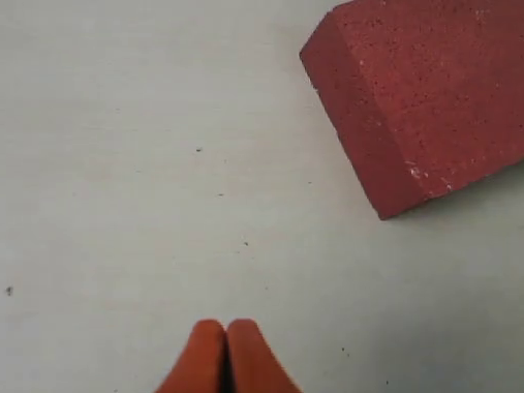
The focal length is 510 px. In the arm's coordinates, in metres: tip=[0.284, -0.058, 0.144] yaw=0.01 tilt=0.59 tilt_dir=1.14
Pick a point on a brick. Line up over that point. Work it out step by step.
Brick: at (433, 87)
Going straight down, the gripper lands at: (139, 333)
Gap right in the picture ~ 0.147 m
Gap up in the picture ~ 0.133 m
Picture right, in the arm's axes = (cos(yaw), sin(yaw)) = (cos(0.01), sin(0.01)) = (1.000, 0.010)
Picture up, in the arm's axes = (-sin(yaw), cos(yaw)) = (-0.010, 1.000)
Move = gap right * picture right + gap up * picture up = 0.147 * (1.000, 0.010) + 0.133 * (-0.010, 1.000) = (0.146, 0.134) m
New position = tip + move = (0.284, -0.058) + (0.146, 0.134) = (0.430, 0.076) m
Distance to move = sqrt(0.146**2 + 0.134**2) = 0.198 m
Lined up before moving (within 0.02 m)? 0.198 >= 0.02, so no
